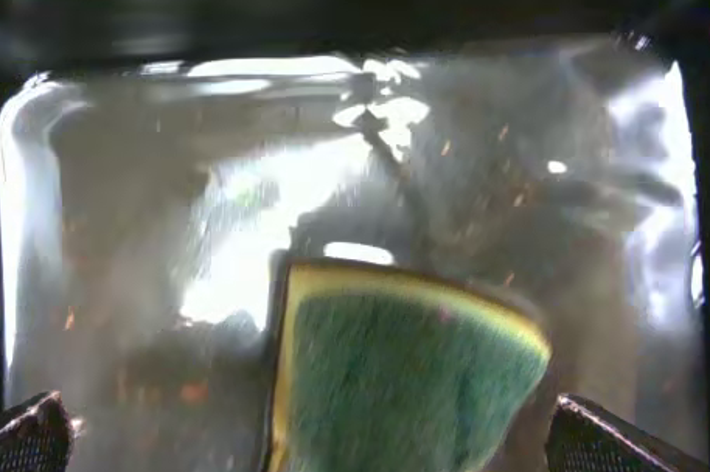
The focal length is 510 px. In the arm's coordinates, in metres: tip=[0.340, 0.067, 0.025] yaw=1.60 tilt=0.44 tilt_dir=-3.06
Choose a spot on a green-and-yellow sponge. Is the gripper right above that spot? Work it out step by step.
Green-and-yellow sponge: pixel (412, 385)
Where the gripper would land: (307, 392)
Error right in the picture ≈ 0.023 m
Error up in the picture ≈ 0.003 m
Picture right, in the arm's axes = (cos(yaw), sin(yaw)) = (cos(1.60), sin(1.60)) = (-0.029, 1.000)
Picture up, in the arm's axes = (-sin(yaw), cos(yaw)) = (-1.000, -0.029)
Move = error right * picture right + error up * picture up = 0.023 * (-0.029, 1.000) + 0.003 * (-1.000, -0.029) = (-0.004, 0.023) m
New position = tip + move = (0.340, 0.067) + (-0.004, 0.023) = (0.336, 0.090) m
Distance to move = sqrt((-0.004)^2 + 0.023^2) = 0.023 m
Lined up (within 0.02 m)? 0.023 >= 0.02, so no
